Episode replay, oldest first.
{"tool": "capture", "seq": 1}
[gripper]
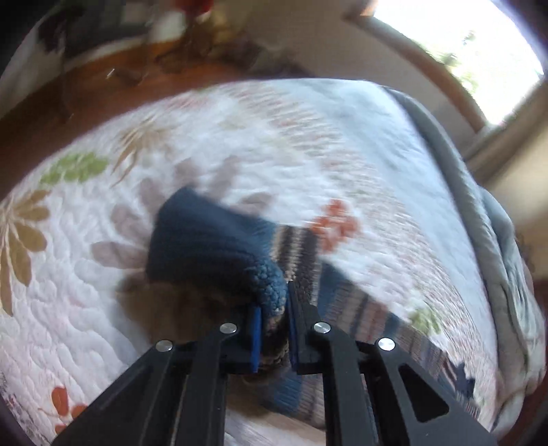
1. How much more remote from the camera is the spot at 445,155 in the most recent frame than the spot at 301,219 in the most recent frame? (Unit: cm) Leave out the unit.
43
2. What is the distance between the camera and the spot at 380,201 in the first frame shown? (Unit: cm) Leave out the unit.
33
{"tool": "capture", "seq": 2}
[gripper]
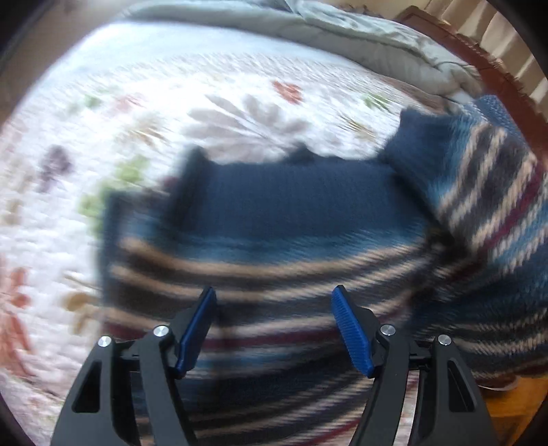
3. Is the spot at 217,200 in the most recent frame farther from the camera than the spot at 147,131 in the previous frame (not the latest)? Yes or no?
no
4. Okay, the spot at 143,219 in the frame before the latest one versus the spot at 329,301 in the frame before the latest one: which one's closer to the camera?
spot at 143,219 in the frame before the latest one
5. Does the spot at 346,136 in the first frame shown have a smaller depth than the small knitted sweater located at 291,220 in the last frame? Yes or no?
no
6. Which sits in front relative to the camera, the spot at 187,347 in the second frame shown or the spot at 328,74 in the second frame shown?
spot at 187,347 in the second frame shown
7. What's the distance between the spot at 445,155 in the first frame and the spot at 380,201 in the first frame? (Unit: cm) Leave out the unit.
73
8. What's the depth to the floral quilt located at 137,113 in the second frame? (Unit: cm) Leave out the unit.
21
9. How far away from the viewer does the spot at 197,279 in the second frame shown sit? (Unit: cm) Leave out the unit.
12
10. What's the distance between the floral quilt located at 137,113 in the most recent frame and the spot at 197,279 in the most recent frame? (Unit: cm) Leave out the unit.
26
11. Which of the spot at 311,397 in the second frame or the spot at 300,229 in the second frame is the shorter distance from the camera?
spot at 311,397 in the second frame
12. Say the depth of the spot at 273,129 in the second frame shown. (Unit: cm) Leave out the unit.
24
